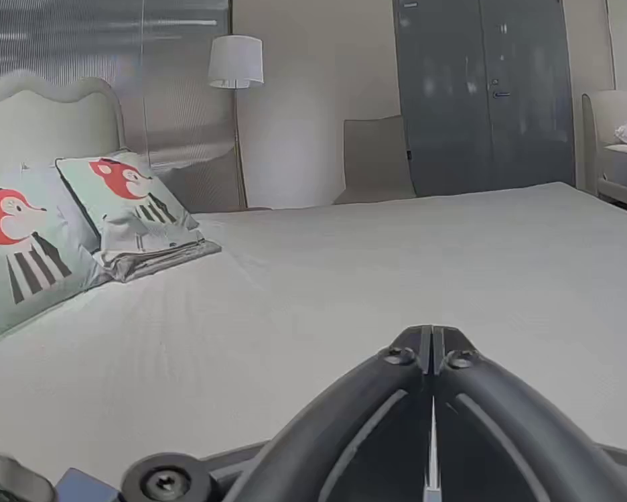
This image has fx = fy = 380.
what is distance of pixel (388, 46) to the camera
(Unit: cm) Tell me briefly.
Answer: The depth of pixel (388, 46) is 261.9 cm.
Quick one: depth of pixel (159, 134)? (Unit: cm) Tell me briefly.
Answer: Pixel (159, 134) appears at a camera distance of 210.7 cm.
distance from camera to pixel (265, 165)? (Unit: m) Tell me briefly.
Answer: Along the camera's viewing axis, pixel (265, 165) is 3.138 m out.
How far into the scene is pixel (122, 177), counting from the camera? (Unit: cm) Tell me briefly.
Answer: Relative to the camera, pixel (122, 177) sits at a depth of 123.6 cm.
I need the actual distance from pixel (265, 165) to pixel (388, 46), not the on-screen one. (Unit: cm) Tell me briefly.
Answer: Going straight from pixel (265, 165) to pixel (388, 46) covers 138.7 cm.
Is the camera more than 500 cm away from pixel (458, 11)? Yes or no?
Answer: no
